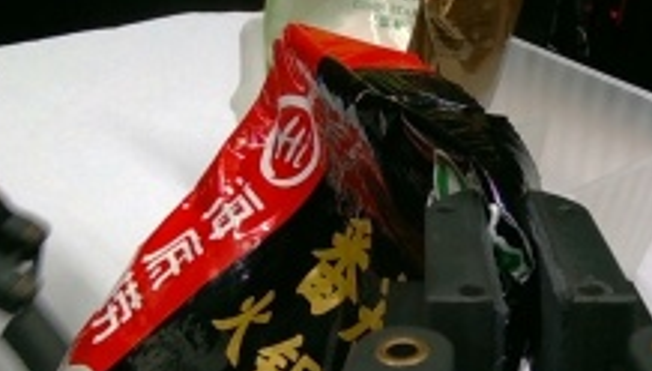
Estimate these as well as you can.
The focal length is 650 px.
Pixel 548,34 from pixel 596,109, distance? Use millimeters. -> Close to 1636 mm.
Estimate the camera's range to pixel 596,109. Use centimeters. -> Its depth is about 33.5 cm.
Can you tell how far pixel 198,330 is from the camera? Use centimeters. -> The depth is 14.2 cm.
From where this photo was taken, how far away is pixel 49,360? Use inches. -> Its depth is about 9.7 in.
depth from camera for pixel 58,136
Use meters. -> Looks like 0.459 m.
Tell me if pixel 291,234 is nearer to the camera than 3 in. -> No.
